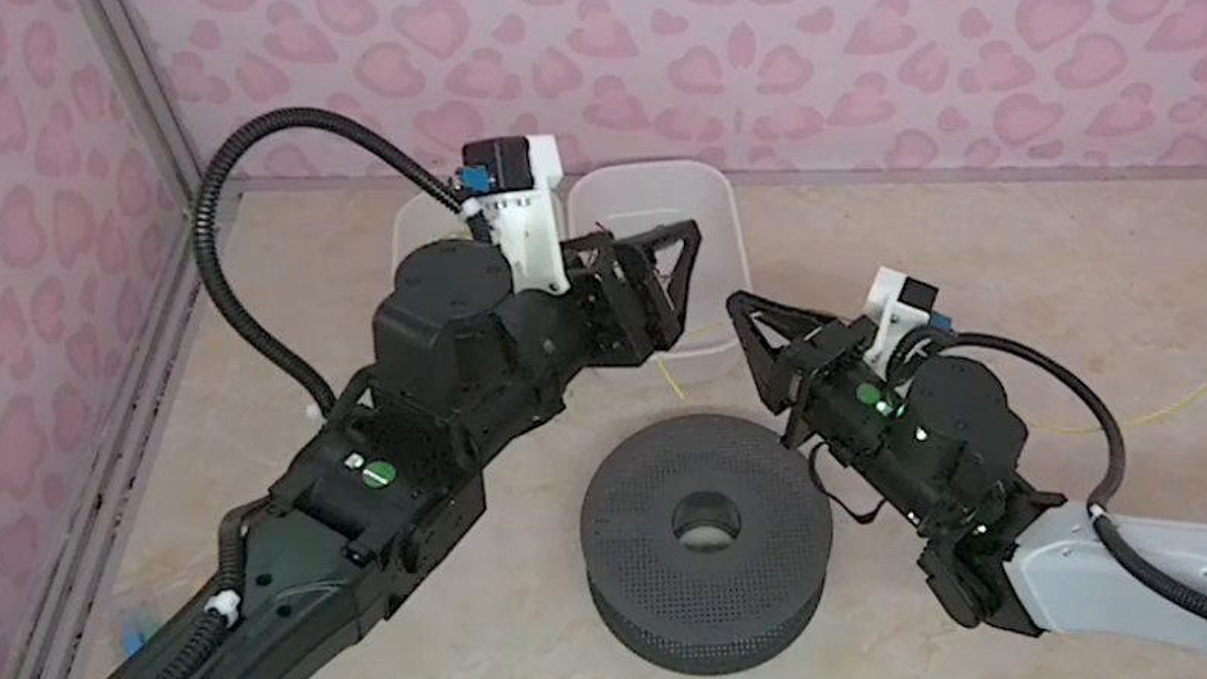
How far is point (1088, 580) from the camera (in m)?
0.617
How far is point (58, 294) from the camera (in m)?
1.035
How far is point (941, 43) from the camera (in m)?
1.140
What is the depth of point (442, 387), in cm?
54.5
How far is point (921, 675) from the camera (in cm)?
89.4
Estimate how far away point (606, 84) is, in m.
1.175
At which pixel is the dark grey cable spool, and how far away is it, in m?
(725, 592), 0.863 m
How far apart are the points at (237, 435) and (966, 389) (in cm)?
68.8
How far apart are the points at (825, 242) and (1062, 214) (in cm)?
25.5
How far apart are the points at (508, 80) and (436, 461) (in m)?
0.664
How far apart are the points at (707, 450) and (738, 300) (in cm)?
18.3
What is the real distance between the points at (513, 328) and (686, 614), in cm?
38.9
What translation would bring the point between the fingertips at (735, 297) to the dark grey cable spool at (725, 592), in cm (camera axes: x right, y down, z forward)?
-0.5, 22.3, 4.5
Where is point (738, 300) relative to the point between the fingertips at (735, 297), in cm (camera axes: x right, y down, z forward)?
0.2, 0.2, -0.6
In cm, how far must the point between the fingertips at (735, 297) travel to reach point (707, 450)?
18.0
